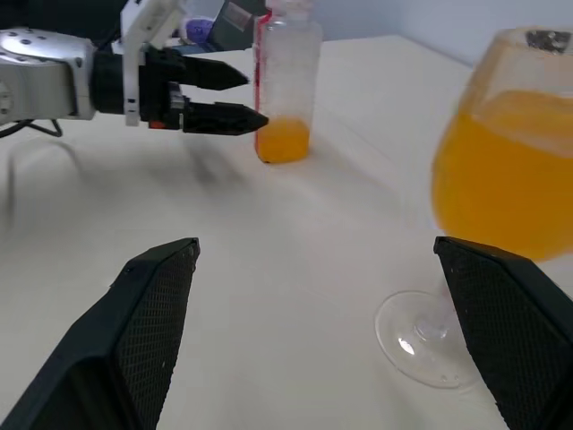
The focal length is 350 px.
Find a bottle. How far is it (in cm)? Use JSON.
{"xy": [287, 38], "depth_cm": 30.2}
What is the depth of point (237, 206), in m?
0.31
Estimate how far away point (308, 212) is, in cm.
31.6
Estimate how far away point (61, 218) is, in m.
0.29
